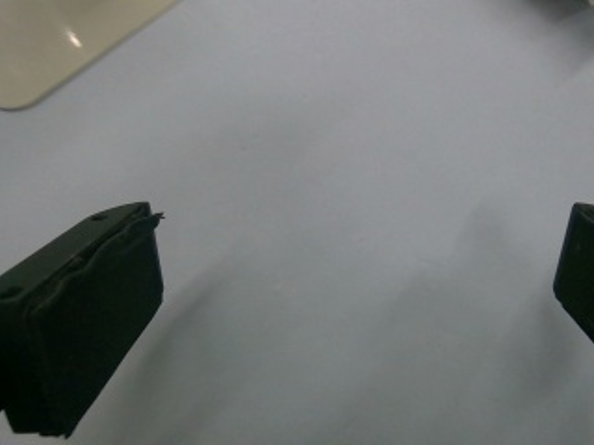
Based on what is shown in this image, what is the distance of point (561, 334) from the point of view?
102 millimetres

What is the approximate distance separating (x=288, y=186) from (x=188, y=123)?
0.04m

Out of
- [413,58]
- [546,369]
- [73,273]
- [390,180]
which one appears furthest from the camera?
[413,58]

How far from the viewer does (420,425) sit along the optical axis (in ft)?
0.32

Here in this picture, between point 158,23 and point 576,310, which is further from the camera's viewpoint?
point 158,23

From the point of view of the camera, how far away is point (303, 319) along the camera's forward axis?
10.8 centimetres

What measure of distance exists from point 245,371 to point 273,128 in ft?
0.25

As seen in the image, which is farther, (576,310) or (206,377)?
(206,377)

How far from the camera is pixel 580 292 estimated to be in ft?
0.25

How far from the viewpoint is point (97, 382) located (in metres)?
0.07

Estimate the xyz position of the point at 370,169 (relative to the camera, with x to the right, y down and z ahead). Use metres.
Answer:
(0.024, -0.017, 0.126)

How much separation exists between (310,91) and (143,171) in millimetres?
61

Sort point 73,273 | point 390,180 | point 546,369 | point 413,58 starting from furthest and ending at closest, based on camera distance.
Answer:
point 413,58
point 390,180
point 546,369
point 73,273

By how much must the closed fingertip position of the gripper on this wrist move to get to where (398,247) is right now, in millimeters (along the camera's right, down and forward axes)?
(10, 0, 3)

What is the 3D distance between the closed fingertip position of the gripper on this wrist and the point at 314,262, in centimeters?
1.5

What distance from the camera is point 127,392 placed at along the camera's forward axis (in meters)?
0.10

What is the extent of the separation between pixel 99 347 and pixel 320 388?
54 millimetres

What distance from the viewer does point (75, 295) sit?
6.3 centimetres

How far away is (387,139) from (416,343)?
65mm

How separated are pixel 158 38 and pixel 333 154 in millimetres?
83

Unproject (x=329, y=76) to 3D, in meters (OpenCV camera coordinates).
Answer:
(0.012, -0.052, 0.143)

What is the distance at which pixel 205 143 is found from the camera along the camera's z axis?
5.25 inches

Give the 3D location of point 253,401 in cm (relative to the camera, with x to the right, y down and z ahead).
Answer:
(-1.1, 4.4, 10.1)

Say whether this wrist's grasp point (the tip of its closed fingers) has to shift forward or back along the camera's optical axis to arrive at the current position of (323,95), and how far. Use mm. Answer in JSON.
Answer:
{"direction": "forward", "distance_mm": 28}

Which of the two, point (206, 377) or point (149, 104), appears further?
point (149, 104)

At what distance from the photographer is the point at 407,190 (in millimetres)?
123

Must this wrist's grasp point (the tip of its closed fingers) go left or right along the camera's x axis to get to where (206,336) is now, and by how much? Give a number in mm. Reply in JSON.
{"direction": "left", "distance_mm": 43}
